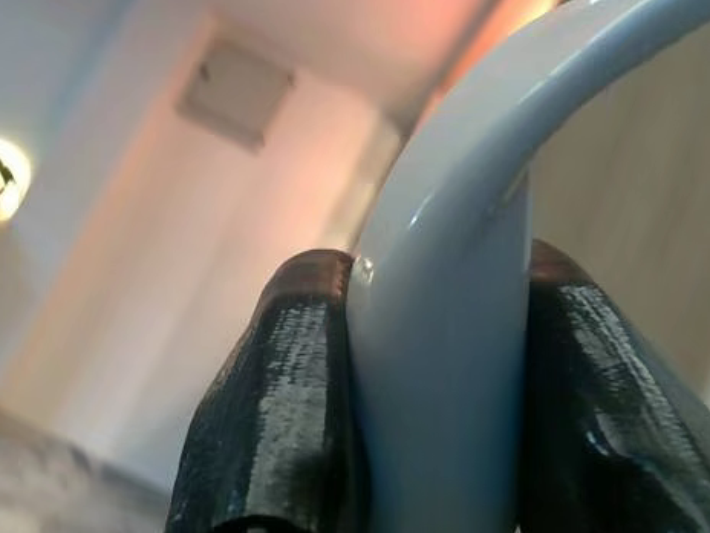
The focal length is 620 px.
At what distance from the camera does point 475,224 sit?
6.2 cm

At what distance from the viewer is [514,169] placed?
0.201ft

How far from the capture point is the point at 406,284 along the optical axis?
0.064m

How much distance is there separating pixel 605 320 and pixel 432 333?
19 mm

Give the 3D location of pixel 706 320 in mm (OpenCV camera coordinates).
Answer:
(488, 75, 892)

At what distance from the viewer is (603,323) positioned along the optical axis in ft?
0.219

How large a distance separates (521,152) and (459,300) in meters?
0.016

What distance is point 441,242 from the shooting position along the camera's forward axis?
0.062m

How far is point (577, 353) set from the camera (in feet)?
0.214

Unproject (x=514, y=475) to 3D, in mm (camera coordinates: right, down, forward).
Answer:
(18, 23, 70)

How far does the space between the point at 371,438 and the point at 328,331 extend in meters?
0.013

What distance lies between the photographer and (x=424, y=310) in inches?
2.53

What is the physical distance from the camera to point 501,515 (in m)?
0.071

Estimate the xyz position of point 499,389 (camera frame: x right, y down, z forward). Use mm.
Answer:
(15, 13, 68)

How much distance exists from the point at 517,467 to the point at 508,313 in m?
0.018

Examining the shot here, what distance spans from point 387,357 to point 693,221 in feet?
3.142

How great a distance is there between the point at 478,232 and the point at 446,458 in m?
0.025

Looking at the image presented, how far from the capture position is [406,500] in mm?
69
